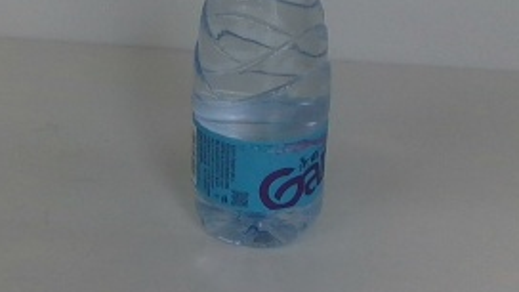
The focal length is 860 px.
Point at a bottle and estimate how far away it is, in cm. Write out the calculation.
Pixel: (262, 96)
Edge pixels: (195, 65), (329, 65)
Size in the image = 329 - 195 = 134 px
Actual size ≈ 6.1 cm
Depth = focal length × actual size / size in the image = 860 × 6.1 / 134 = 39.1 cm
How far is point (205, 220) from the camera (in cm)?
43.3
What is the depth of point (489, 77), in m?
0.614
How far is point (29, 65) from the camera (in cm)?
61.3
